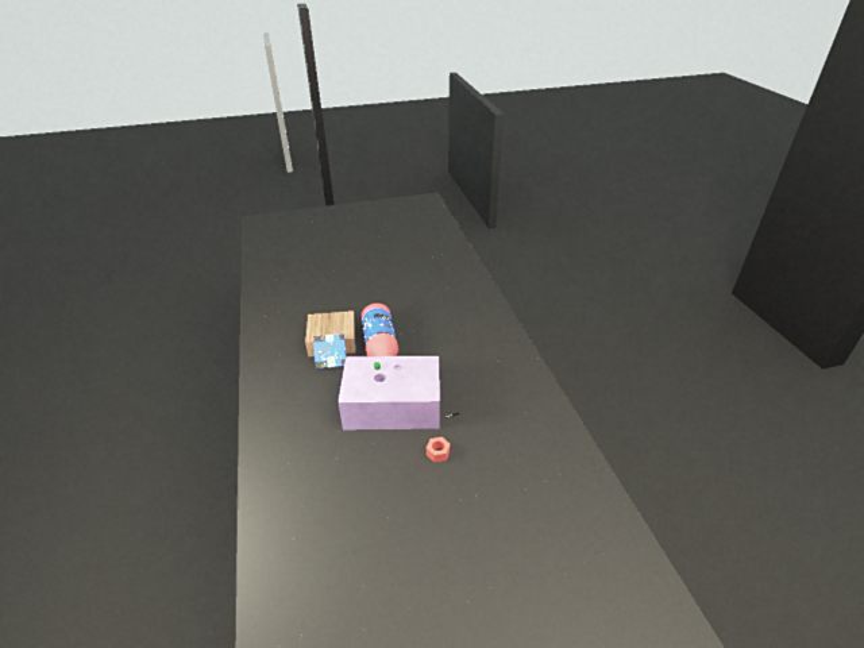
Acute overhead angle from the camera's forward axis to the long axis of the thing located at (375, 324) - 11 degrees
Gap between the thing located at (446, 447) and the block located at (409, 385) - 39mm
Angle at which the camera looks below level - 38 degrees
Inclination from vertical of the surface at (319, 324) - 90 degrees
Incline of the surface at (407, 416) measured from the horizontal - 90 degrees
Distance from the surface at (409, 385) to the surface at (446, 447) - 139mm
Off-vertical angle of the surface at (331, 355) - 44 degrees
